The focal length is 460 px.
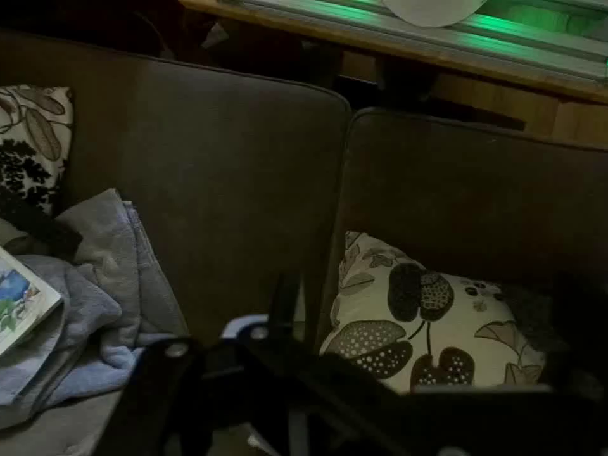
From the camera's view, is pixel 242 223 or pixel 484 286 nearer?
pixel 484 286

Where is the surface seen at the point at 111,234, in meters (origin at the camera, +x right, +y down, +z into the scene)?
(-0.364, 0.013, 0.919)

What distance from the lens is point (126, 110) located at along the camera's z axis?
920 mm

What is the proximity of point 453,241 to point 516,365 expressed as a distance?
241 mm

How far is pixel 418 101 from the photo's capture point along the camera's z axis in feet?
2.942

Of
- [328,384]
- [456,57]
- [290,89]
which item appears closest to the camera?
[328,384]

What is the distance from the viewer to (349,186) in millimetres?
850

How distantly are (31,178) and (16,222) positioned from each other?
0.281ft

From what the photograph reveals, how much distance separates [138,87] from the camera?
0.913 m

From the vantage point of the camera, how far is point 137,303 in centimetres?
94.0

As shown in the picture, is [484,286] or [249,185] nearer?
[484,286]

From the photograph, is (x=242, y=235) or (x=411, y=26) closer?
(x=411, y=26)

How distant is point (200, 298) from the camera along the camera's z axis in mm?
939

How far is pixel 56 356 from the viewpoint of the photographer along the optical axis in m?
0.876

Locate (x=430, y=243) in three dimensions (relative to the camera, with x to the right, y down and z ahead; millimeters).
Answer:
(230, 28, 831)

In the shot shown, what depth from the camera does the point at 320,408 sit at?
8.6 cm

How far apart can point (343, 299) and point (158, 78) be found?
54.2cm

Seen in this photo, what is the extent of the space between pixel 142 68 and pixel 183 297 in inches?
17.56

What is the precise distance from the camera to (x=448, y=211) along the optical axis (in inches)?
32.27

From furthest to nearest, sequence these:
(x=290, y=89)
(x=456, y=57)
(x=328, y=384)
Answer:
(x=290, y=89), (x=456, y=57), (x=328, y=384)

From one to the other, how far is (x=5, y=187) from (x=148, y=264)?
0.271 meters

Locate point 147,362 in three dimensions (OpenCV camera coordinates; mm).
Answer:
(-34, 30, 106)

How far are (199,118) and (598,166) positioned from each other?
2.364ft
